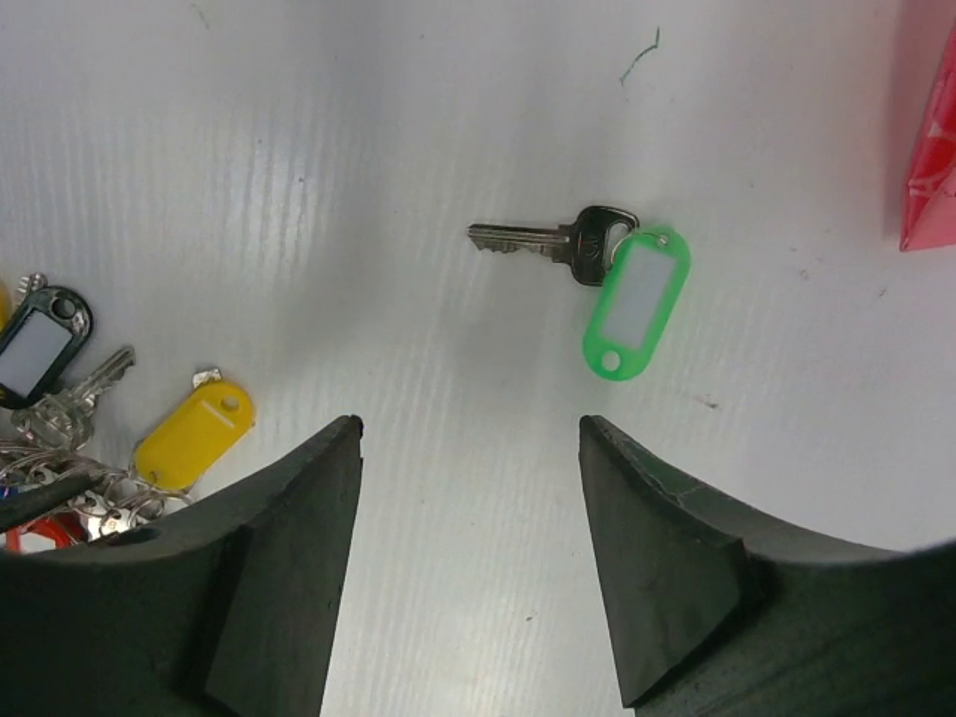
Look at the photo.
Question: If the image is rotated 180 degrees, which side of the yellow tag located at (x=174, y=456) does the stamped key located at (x=575, y=245) end up on: left or right?
Answer: left

Question: Someone behind the camera is looking at the stamped key located at (x=575, y=245). Which way should they turn their head to see the yellow tag located at (x=174, y=456), left or right?
Answer: left

Question: If the photo were flipped upside down, which of the yellow tag located at (x=174, y=456) or the stamped key located at (x=575, y=245) would end up nearer the bottom edge?
Answer: the stamped key

